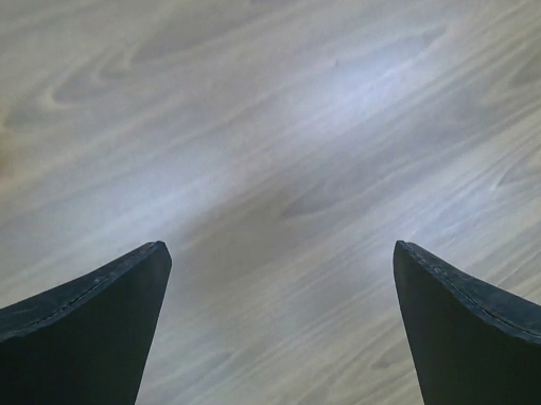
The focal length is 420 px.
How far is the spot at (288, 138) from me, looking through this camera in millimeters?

Roughly 303 mm.

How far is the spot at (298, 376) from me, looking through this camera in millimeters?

Roughly 305 mm.

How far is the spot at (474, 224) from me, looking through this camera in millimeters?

Roughly 320 mm.

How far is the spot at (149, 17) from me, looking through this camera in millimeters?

Roughly 292 mm.

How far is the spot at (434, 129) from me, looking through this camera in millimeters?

Roughly 315 mm.

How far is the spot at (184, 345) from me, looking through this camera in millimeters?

Roughly 296 mm.

